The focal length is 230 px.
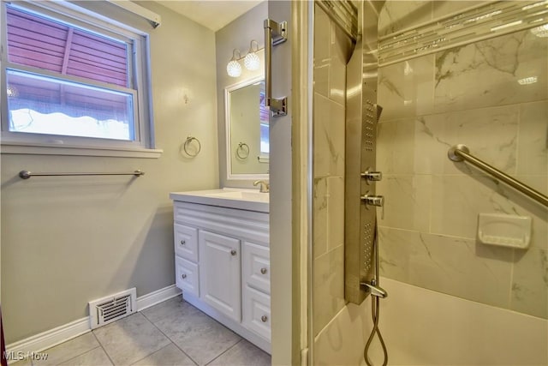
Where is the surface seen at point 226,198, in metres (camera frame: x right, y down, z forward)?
(-0.29, 0.09, 1.40)

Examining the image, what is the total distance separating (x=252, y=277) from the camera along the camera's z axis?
128cm

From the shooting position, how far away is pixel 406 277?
117 centimetres

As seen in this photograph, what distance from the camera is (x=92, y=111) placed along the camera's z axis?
5.32 ft

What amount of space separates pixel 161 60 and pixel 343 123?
5.57 ft

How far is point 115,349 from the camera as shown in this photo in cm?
137

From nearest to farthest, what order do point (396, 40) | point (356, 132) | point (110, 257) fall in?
point (356, 132), point (396, 40), point (110, 257)

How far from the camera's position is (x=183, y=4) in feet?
6.03

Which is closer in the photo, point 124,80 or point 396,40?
point 396,40

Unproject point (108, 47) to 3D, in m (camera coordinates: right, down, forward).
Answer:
(-1.23, -1.01, 1.72)

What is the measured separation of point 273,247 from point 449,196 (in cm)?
86

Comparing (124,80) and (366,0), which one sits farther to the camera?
(124,80)

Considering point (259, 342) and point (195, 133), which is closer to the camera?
point (259, 342)

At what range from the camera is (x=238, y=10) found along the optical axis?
1.93m

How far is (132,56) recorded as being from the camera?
1809 millimetres

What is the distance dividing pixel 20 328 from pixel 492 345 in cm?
239

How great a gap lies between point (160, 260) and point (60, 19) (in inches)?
70.9

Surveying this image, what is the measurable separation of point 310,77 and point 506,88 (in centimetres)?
84

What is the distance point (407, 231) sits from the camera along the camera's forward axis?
1.16 m

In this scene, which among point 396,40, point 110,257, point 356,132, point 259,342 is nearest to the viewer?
point 356,132

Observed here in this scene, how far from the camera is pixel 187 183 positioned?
81.5 inches

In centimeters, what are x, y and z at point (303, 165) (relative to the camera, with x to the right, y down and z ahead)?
(9, -5, 69)

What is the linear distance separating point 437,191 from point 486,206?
0.59ft
